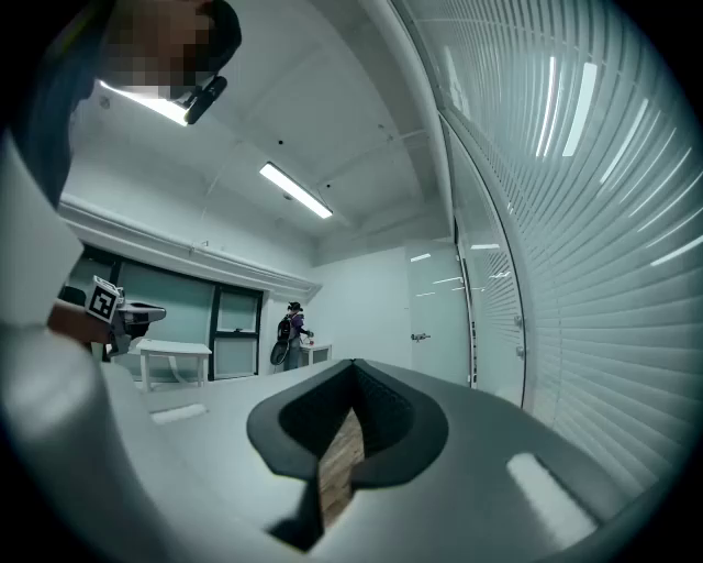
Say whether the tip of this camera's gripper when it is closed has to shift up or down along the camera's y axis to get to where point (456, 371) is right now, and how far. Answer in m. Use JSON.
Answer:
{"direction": "down", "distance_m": 1.187}

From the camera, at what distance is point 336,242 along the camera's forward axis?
371.1 centimetres

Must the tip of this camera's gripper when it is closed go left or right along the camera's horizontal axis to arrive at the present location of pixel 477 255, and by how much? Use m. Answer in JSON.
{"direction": "right", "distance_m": 0.929}

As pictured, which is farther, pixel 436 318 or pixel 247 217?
pixel 247 217

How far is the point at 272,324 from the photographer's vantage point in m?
3.016

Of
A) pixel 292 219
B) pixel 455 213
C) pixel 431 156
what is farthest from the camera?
pixel 292 219

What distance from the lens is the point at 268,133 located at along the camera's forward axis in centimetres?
152.2

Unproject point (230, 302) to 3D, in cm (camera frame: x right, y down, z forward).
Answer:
(-223.2, 43.1, 257.3)

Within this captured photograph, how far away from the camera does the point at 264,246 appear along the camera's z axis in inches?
114.50

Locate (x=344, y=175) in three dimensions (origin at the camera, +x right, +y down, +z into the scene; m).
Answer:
(-0.145, -1.610, 2.325)

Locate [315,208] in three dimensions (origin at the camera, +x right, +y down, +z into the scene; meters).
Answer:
(-0.543, -1.013, 2.235)

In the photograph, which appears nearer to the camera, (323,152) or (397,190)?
(323,152)

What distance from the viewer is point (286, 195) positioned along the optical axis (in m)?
2.114

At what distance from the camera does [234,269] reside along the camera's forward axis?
7.870 feet

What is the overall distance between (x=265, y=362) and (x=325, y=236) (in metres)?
3.054

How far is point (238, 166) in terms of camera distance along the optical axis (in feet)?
6.253

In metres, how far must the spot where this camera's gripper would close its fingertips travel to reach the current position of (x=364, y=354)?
3.000

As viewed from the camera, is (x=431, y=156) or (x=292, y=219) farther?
(x=292, y=219)

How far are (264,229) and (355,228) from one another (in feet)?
6.100

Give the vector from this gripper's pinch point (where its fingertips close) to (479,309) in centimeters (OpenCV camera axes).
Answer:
(104.3, 19.8, 105.6)

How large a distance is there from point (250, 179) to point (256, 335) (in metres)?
2.817

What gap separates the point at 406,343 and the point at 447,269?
129.7 centimetres

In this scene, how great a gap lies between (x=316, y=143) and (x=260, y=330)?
330.0cm

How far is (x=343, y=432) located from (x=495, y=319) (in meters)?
1.720

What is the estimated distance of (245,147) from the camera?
1.639 m

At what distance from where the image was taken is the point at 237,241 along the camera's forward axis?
2.472m

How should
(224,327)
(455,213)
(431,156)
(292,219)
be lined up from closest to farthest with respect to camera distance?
(455,213) → (431,156) → (224,327) → (292,219)
